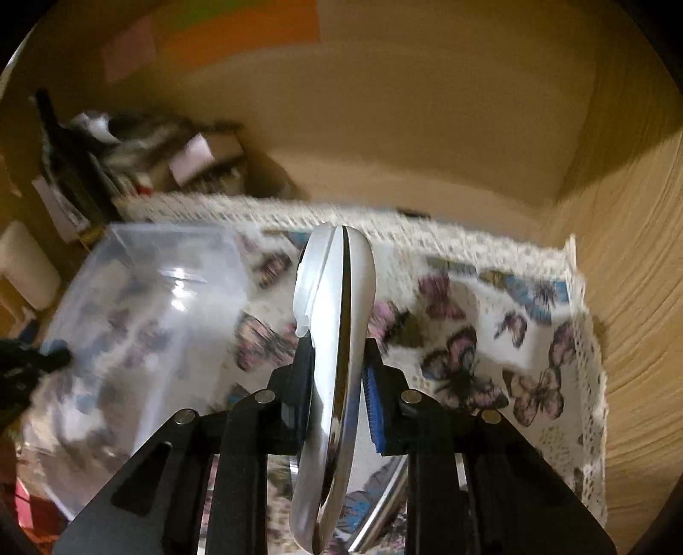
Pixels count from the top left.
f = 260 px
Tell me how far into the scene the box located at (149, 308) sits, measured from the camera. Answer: 22.9cm.
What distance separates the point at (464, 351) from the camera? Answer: 19.8cm.
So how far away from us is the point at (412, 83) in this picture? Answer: 21.0cm.
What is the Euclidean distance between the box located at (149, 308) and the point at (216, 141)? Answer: 20.8cm.
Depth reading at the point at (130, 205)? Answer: 28.1cm.
